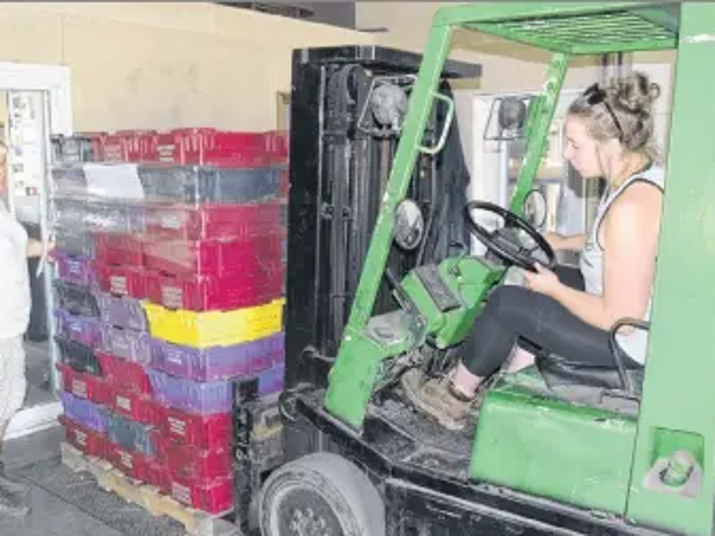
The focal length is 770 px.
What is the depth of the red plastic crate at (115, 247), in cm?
483.0
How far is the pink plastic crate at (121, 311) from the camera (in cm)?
482.0
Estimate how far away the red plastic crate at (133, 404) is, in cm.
479.3
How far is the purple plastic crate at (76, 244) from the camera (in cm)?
520.3
